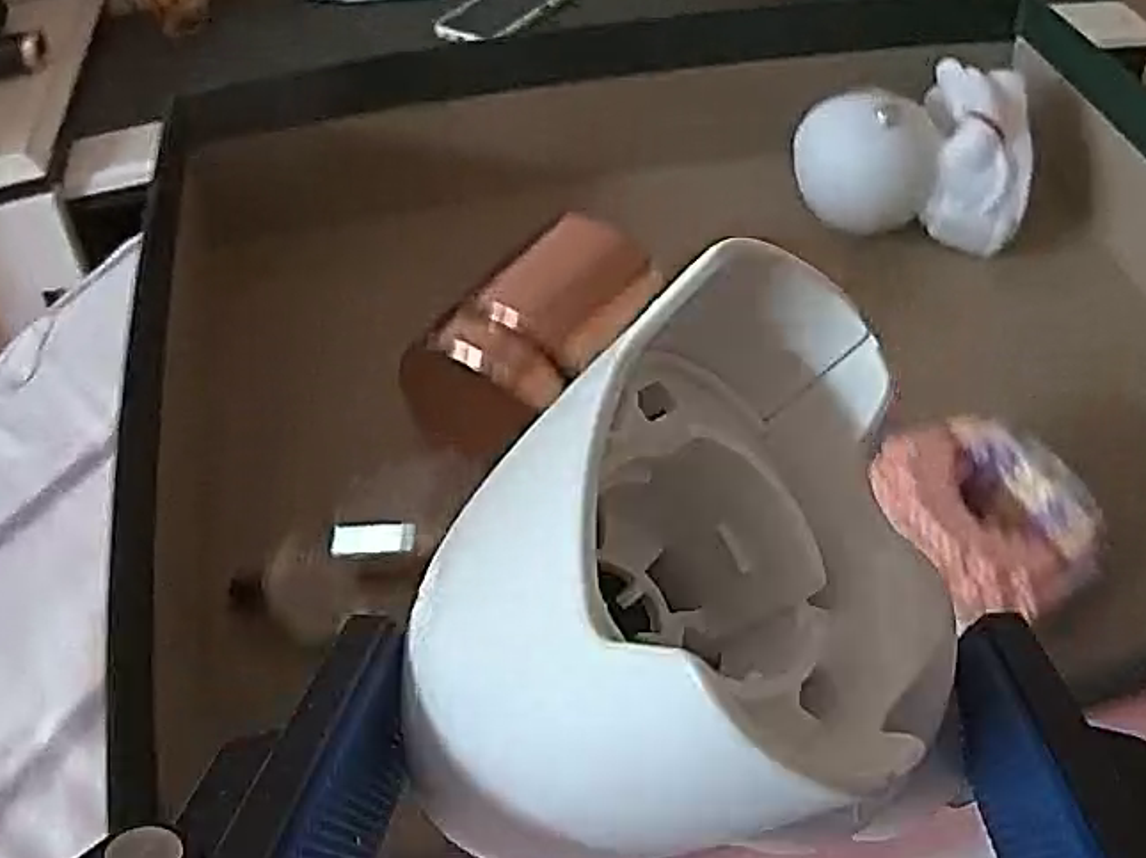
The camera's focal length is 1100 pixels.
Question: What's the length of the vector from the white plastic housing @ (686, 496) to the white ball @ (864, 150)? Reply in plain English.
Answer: The actual distance between the white plastic housing @ (686, 496) and the white ball @ (864, 150) is close to 21.4 centimeters.

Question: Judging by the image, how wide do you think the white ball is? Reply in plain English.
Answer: In reality, the white ball is 4.1 centimeters wide.

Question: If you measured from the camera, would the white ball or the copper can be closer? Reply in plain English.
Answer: When the white ball and the copper can are compared by distance to the camera, the closer is the copper can.

